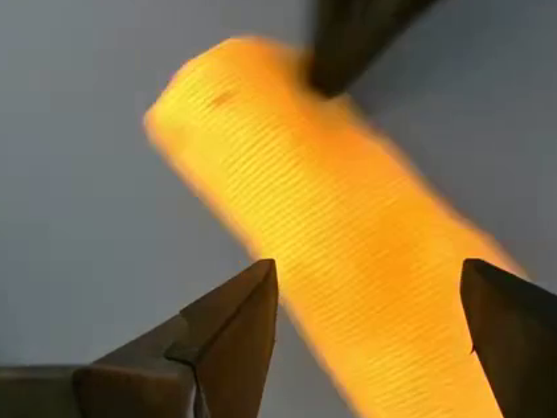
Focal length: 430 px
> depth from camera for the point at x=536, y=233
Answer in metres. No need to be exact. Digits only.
0.15
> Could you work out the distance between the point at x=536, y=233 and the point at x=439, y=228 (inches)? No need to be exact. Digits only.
2
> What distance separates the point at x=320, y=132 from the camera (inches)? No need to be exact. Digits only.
5
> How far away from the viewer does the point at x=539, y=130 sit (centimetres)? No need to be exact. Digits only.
15
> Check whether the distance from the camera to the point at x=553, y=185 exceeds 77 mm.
yep
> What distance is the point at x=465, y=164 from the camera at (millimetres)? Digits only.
156
